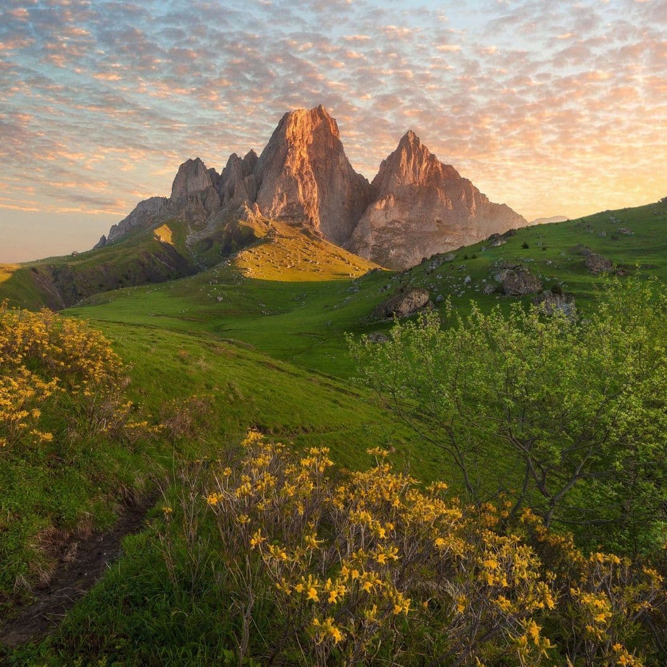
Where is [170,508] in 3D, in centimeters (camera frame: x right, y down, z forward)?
(-382, 411, 853)

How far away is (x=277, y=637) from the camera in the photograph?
6.80 m

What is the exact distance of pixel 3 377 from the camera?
14.6 m

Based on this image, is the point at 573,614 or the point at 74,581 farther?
the point at 74,581

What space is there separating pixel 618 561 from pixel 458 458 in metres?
11.2

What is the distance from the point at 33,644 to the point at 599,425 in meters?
18.9

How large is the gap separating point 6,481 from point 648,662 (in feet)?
61.9

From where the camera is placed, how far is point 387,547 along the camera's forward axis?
5.97 m

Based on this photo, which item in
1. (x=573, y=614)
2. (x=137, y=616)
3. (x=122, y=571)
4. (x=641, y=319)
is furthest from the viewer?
(x=641, y=319)

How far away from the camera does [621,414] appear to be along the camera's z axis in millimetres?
12570

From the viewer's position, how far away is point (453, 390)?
17.9 metres

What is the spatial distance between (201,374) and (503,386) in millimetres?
23989

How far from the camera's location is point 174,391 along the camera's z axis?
26.3 meters

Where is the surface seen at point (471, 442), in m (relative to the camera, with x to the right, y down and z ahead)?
(7.20, 5.68, 19.00)

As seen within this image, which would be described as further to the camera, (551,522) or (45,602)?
(551,522)

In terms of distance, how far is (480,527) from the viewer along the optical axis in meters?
9.66

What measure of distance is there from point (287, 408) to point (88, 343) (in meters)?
17.3

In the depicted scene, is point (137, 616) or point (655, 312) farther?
point (655, 312)

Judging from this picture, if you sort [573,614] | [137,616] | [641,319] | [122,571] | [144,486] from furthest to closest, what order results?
1. [641,319]
2. [144,486]
3. [122,571]
4. [137,616]
5. [573,614]

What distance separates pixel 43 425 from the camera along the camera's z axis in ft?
49.9

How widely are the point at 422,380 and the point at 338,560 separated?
11.8 meters

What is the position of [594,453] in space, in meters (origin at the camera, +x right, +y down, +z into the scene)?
(12.71, 5.87, 17.77)

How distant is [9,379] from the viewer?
1459 centimetres
